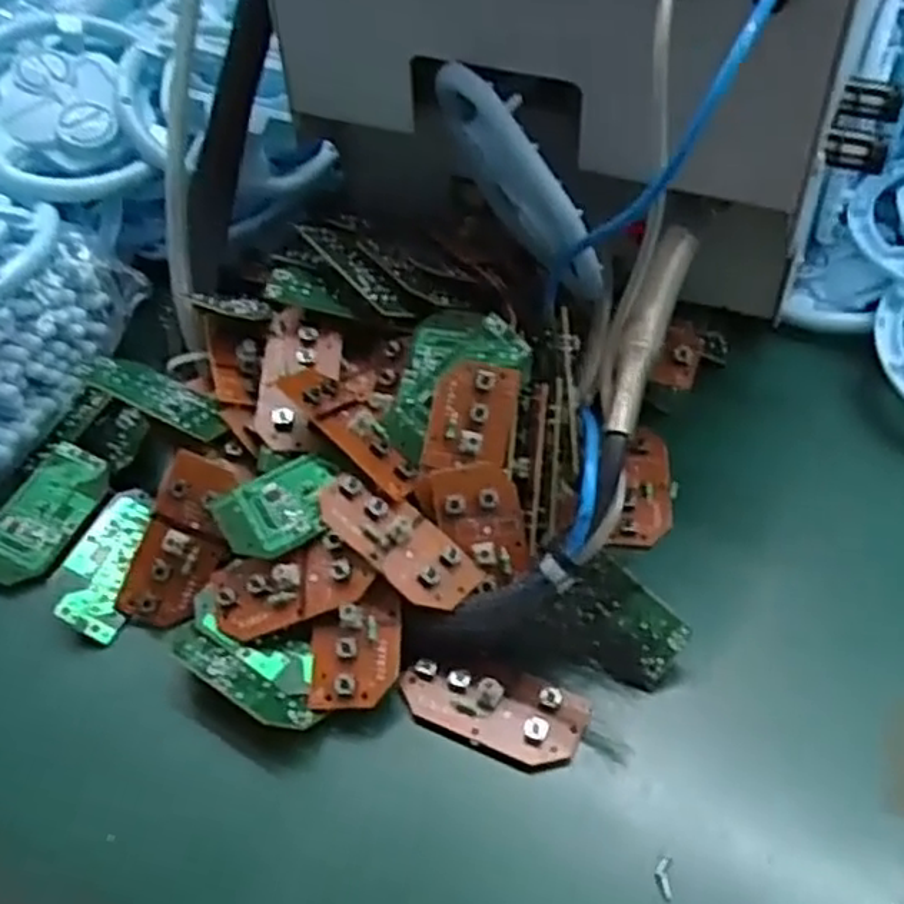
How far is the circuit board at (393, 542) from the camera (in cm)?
31.6
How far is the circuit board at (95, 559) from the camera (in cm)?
34.3
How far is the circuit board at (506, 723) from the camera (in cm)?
30.2
